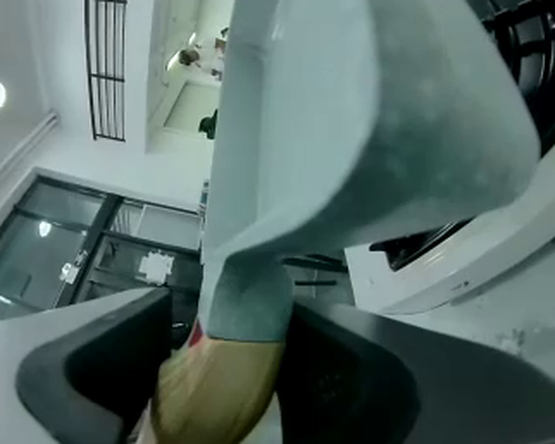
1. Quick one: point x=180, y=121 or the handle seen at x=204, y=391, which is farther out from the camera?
Point x=180, y=121.
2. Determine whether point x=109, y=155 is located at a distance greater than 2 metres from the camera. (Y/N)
Y.
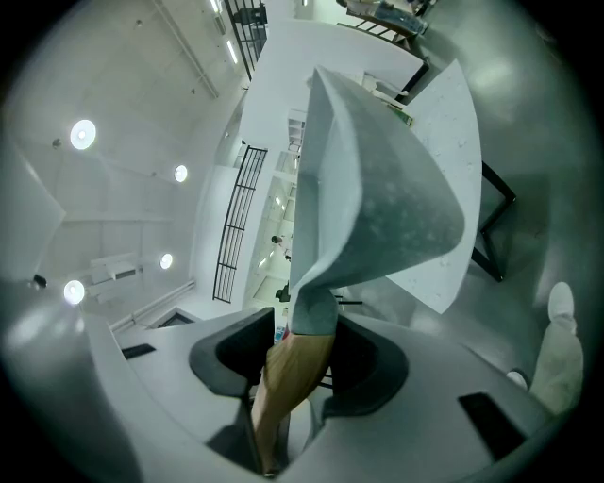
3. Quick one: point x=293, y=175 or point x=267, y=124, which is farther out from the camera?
Point x=293, y=175.
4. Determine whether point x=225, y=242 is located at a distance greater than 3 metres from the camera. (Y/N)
Y.
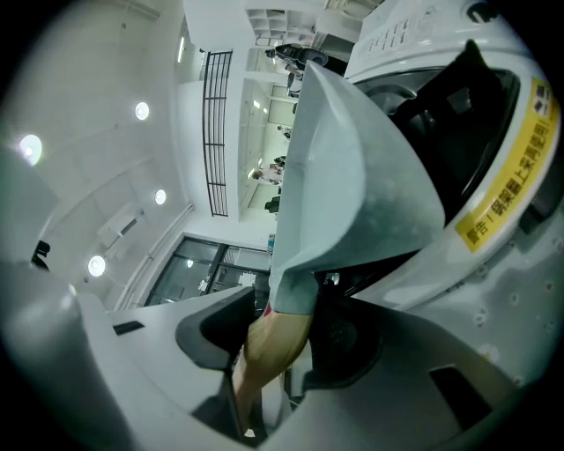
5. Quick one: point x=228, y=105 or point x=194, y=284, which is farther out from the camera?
Point x=194, y=284.
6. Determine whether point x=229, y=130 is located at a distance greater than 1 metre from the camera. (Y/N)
Y.
